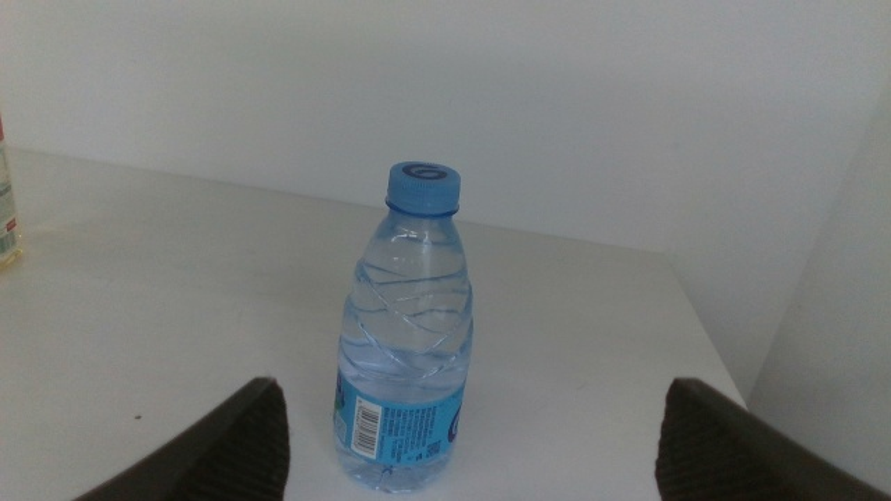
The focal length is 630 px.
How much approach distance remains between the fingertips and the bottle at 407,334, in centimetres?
Along where the gripper points, the separation between its tips and the bottle at 407,334 is 14.6 cm.

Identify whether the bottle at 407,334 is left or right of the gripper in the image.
The bottle at 407,334 is positioned to the gripper's left.

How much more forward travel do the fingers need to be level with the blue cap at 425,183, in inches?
Measured along the approach axis, the fingertips are short of the blue cap at 425,183 by 6.3 in.

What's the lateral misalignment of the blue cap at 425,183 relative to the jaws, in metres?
The left/right gap between the gripper fingers and the blue cap at 425,183 measures 0.016 m left.

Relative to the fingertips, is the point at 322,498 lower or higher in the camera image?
The point at 322,498 is lower in the camera image.

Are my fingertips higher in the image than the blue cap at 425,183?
No.

